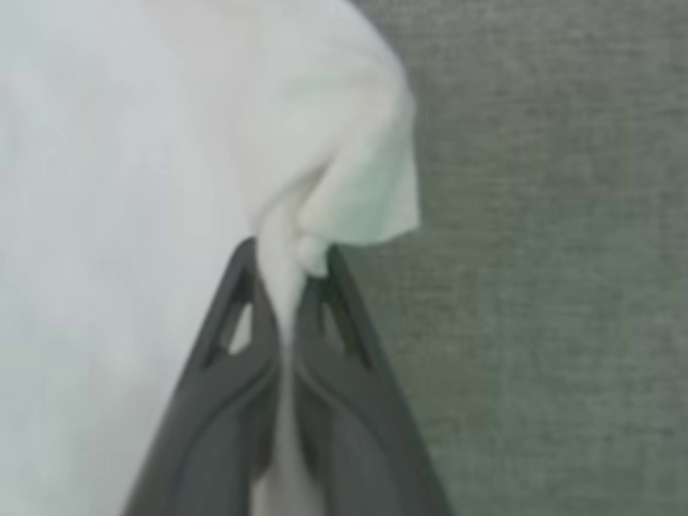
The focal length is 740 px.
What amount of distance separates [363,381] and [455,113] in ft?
0.17

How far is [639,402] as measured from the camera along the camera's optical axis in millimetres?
112

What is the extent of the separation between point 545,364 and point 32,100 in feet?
0.29

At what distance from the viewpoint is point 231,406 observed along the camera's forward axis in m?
0.07

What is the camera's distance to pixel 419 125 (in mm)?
111

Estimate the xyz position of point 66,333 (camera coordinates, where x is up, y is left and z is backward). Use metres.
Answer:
(-0.011, 0.043, -0.110)

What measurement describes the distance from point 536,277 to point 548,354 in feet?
0.04

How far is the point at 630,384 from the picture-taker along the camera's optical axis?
0.368ft

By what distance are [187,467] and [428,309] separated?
53 mm

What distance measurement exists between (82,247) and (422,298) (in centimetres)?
5.2

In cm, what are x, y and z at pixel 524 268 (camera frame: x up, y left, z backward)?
(-0.1, -2.6, -11.2)

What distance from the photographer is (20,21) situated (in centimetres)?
11.0

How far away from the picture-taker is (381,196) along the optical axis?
9.4cm

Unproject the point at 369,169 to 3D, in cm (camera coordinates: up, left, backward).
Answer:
(1.1, -0.3, -9.2)

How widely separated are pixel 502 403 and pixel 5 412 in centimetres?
7.6

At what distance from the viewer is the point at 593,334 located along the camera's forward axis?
0.367 feet

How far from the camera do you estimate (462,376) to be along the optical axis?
0.368ft

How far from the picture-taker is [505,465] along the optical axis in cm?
11.2
